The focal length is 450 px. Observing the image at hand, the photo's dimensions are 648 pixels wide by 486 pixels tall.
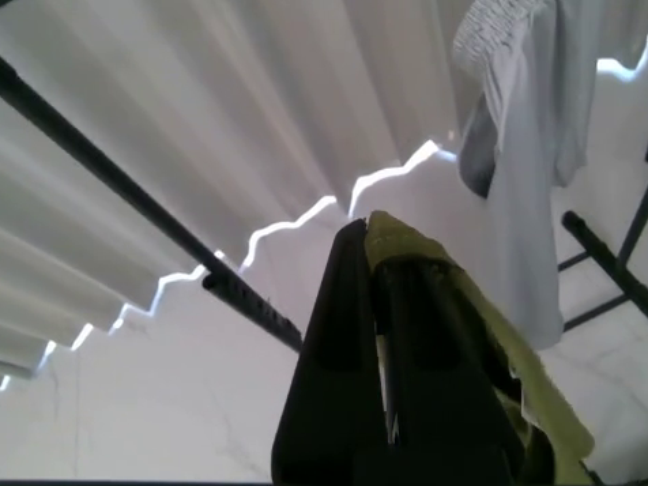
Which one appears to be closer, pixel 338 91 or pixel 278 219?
pixel 338 91

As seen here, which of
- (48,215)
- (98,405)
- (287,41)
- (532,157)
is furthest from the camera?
(98,405)

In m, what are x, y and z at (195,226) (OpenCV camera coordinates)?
(-0.408, -0.052, 1.417)

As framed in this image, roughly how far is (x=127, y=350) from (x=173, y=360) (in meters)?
0.209

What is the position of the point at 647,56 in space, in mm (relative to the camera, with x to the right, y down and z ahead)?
(1039, -599, 1388)

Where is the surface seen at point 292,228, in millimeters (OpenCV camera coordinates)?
(-109, -52, 1555)

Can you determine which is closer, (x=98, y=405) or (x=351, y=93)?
(x=351, y=93)

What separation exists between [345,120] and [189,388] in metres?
0.948

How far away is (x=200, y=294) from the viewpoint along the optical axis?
61.02 inches

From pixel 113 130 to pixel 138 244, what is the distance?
1.475 ft

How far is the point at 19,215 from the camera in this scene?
1166mm

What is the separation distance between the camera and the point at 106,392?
4.869 ft

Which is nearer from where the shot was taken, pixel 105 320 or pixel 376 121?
pixel 376 121

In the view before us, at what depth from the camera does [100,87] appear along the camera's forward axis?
1002mm

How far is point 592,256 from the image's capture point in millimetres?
1140

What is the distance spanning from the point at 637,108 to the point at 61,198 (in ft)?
5.495

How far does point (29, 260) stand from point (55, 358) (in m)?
0.534

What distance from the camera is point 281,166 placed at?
135.9 centimetres

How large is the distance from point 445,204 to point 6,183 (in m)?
1.198

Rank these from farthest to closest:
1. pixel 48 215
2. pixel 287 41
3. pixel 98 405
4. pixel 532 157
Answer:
pixel 98 405 > pixel 48 215 > pixel 287 41 > pixel 532 157

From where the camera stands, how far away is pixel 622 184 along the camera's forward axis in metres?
1.214

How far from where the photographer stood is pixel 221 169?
50.95 inches

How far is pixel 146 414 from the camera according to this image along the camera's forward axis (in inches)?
54.71
